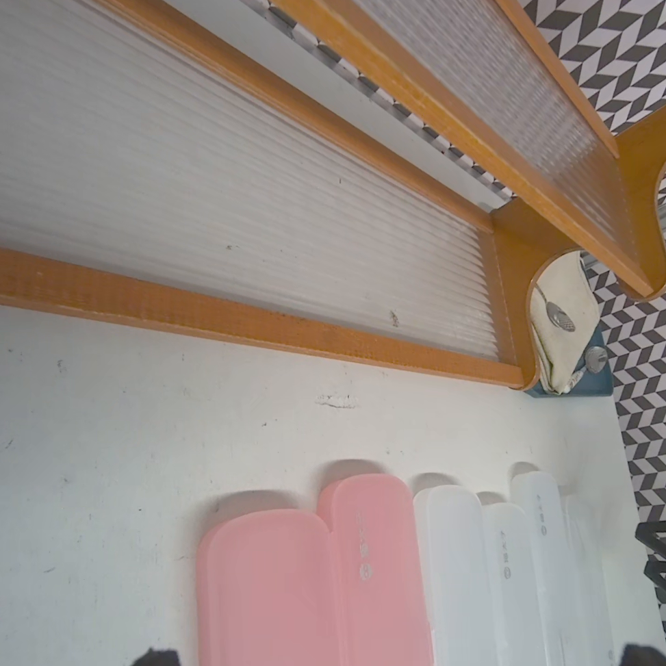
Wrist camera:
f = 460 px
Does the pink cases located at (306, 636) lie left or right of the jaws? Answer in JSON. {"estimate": "left"}
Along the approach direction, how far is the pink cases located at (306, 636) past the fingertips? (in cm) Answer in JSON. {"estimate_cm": 11.1}
